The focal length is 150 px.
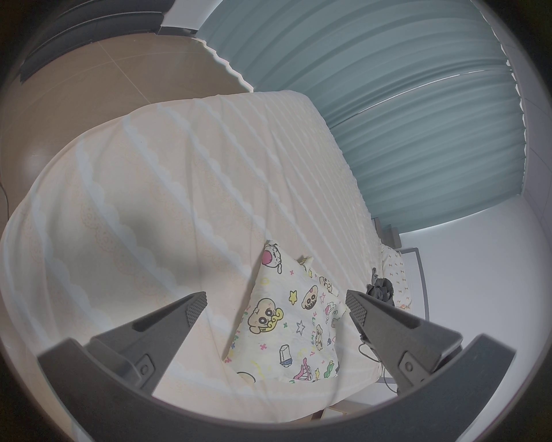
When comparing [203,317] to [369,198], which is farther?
[369,198]

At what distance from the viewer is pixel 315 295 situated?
25.4cm

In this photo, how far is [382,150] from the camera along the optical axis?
1.119 meters

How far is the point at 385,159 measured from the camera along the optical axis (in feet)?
3.829

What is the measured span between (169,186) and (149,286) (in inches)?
4.55

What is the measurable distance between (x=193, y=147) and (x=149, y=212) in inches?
4.59

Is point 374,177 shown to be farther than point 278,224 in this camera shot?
Yes

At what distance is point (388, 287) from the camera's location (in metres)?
0.773

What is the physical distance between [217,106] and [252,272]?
324mm

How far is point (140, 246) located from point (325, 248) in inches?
16.09

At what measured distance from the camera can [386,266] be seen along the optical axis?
125.6 cm

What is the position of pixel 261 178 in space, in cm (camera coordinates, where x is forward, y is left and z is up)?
(28.5, 2.6, 8.3)

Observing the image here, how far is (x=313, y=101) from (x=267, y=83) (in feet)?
1.539

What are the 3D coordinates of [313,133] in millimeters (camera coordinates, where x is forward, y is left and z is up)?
(650, -190, 429)

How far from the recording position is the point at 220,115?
0.248 meters

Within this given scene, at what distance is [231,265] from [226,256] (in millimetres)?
14

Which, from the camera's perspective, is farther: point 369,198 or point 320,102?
point 369,198

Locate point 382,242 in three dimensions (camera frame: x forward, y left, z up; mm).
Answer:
(1545, -1299, -253)

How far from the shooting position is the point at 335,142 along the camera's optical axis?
100.4cm

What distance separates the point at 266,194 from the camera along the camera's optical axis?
28.4 centimetres

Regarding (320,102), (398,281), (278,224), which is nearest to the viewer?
(278,224)

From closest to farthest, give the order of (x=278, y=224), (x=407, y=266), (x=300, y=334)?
1. (x=300, y=334)
2. (x=278, y=224)
3. (x=407, y=266)

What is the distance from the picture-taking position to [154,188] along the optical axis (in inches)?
5.55
